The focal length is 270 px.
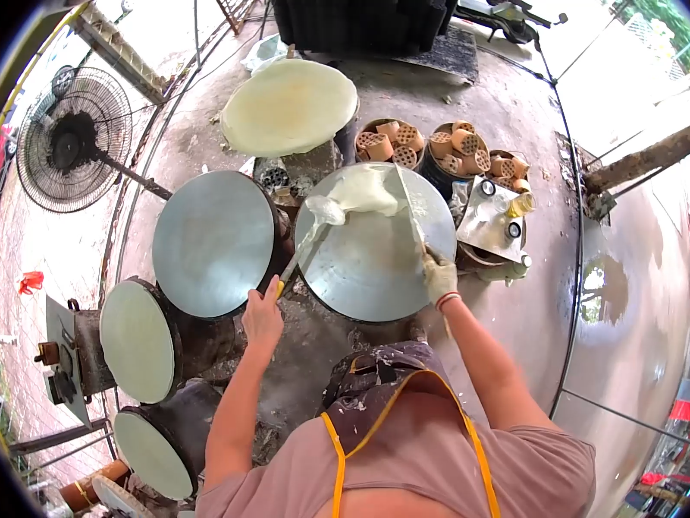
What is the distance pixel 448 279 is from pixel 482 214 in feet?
1.937

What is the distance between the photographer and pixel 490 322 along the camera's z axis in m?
1.450

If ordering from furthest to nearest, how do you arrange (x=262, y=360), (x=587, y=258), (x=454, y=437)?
(x=587, y=258) > (x=262, y=360) > (x=454, y=437)

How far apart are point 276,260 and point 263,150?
0.313 metres

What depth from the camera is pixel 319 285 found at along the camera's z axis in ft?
2.022

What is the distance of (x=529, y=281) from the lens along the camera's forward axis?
4.614ft

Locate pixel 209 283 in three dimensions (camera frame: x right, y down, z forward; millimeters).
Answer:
(-341, 59, 604)

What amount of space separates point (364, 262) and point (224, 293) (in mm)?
350

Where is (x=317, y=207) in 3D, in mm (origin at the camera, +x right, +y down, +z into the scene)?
(-59, -106, 547)

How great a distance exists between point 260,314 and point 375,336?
1.029m

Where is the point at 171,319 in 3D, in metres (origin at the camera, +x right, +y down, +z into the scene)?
(-0.500, 0.169, 0.623)

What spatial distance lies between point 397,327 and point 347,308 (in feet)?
2.897

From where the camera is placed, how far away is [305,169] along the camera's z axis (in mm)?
947

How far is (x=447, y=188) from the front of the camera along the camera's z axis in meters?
1.138

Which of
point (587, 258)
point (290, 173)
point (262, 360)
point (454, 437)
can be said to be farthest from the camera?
point (587, 258)

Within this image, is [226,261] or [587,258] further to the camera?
[587,258]

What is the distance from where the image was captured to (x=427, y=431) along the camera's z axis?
0.761 feet

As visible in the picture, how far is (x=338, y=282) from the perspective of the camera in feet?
2.007

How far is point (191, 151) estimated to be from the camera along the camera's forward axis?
5.342ft

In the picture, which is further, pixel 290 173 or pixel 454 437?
pixel 290 173

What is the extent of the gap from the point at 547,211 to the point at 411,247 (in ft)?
5.394

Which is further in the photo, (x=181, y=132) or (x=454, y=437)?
(x=181, y=132)

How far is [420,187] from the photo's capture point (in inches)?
25.22
